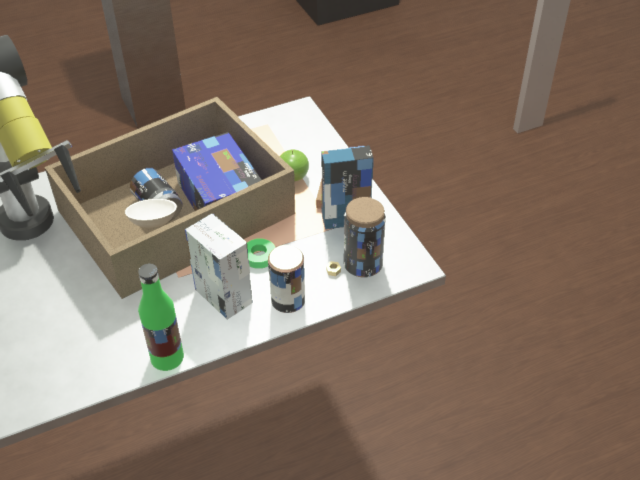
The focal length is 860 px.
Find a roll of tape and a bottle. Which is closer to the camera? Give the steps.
Roll of tape: at (259, 246), depth ≈ 172.1 cm
Bottle: at (159, 322), depth ≈ 143.4 cm
Compare the depths: 143.4 < 172.1
Answer: bottle
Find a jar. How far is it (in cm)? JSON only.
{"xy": [154, 188], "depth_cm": 175.4}
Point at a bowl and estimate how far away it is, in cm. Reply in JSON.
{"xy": [151, 212], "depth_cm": 172.8}
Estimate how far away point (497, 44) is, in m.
3.71
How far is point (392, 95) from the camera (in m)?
3.46
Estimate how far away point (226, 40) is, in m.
3.74
